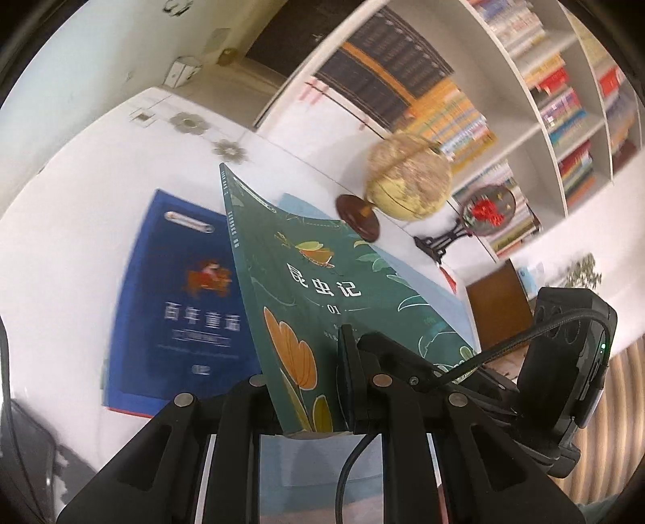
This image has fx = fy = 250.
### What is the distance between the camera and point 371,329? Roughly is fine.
16 centimeters

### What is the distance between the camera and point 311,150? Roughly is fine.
55 centimeters

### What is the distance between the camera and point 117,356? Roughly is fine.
14 centimeters

